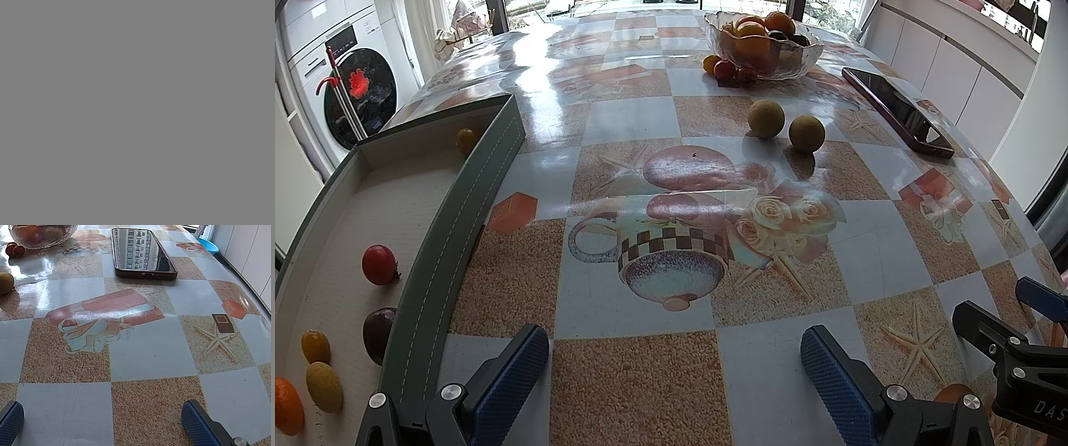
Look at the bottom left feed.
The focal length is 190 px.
estimated depth of the dark red case at pixel (141,252) = 23.6 centimeters
estimated depth of pixel (170,343) = 14.9 centimeters
estimated depth of pixel (80,334) = 14.3 centimeters
estimated depth of pixel (240,302) = 20.2 centimeters
